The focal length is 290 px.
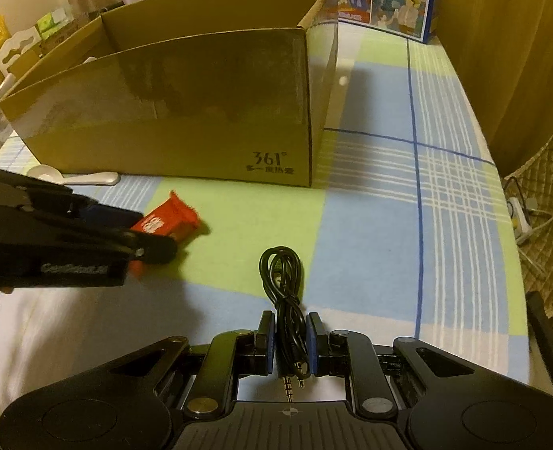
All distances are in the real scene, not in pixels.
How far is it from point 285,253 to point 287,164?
0.225 feet

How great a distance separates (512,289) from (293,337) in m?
0.17

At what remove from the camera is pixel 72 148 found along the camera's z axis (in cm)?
24.5

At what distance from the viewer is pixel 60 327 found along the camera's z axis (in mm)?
181

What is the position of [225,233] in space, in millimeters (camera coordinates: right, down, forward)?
(-37, 6, 217)

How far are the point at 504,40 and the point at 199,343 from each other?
2.609 feet

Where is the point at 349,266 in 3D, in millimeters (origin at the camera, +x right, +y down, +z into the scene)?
(48, 27, 192)

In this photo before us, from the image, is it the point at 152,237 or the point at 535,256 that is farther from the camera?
the point at 535,256

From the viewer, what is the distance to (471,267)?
0.18 m

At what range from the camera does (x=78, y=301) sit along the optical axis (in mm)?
193

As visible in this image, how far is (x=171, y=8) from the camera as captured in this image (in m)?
0.30

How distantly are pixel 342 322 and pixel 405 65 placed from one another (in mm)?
365

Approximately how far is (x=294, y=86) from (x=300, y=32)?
3.4 centimetres

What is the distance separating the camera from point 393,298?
0.17 m

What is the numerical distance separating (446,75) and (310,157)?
300 millimetres

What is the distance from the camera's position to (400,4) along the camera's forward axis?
0.37m

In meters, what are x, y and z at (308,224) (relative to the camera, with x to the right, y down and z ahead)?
(0.023, -0.001, 0.215)

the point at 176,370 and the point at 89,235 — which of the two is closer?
the point at 176,370

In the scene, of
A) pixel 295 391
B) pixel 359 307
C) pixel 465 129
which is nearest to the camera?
pixel 295 391

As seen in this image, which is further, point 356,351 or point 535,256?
point 535,256

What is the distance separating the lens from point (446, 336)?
0.16 metres

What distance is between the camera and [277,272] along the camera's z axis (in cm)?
18.5

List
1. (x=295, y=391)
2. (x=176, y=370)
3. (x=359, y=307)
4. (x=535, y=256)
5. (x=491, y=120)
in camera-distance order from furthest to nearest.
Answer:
(x=491, y=120)
(x=535, y=256)
(x=359, y=307)
(x=295, y=391)
(x=176, y=370)
